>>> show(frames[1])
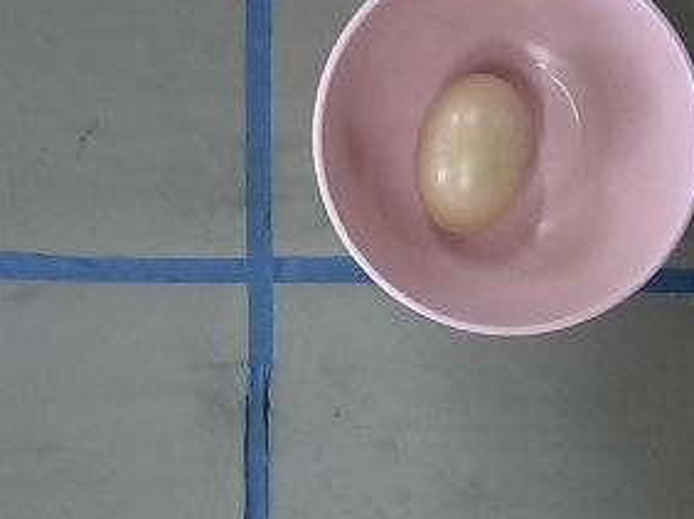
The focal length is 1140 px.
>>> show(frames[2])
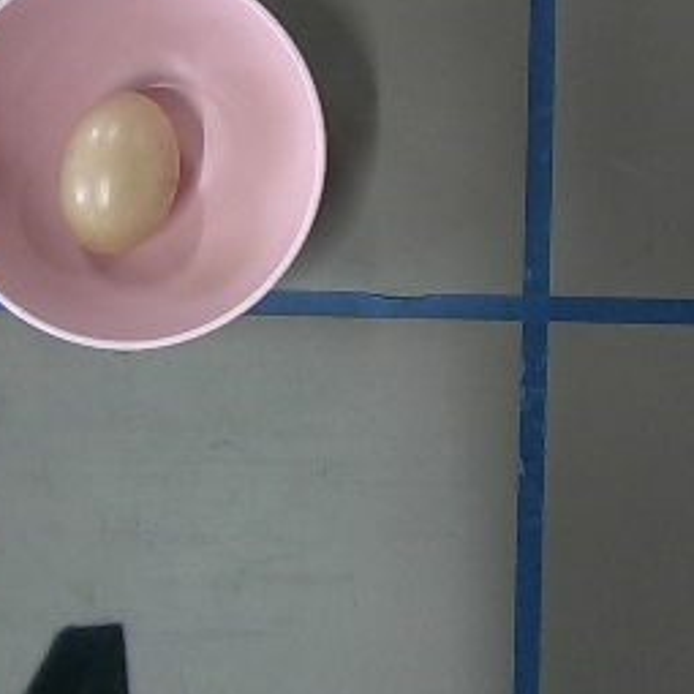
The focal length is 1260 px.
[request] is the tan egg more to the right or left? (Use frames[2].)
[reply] left
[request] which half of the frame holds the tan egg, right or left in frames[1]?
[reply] right
